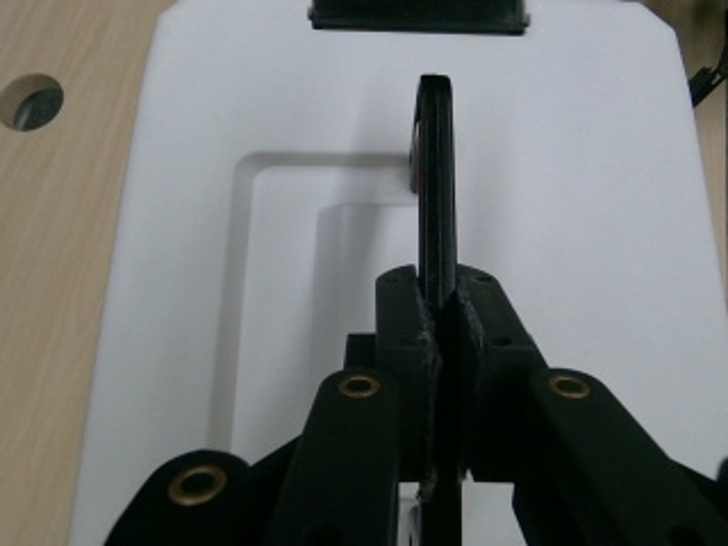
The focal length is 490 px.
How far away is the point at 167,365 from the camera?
0.429 ft

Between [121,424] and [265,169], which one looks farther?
[265,169]

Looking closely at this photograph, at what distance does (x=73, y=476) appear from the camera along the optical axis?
12.17 inches

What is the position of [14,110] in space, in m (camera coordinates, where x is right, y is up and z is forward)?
(-0.275, 0.129, 0.399)

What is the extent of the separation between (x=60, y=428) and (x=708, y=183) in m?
0.468

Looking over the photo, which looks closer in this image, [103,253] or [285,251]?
[285,251]

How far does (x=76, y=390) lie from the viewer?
32.4 cm

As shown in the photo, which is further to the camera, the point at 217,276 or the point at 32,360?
the point at 32,360

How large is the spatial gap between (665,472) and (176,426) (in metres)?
0.106

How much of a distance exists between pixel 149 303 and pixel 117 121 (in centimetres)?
29.6

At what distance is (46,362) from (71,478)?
0.250 feet

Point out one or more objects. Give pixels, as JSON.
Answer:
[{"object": "black handle", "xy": [435, 171]}]

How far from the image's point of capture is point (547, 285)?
0.138 m

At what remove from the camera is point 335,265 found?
5.79 inches

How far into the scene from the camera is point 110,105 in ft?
1.252

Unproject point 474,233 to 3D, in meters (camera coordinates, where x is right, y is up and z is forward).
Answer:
(0.034, 0.012, 0.150)

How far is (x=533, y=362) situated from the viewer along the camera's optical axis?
7.4 centimetres

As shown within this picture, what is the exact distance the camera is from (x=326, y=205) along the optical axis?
0.156 metres
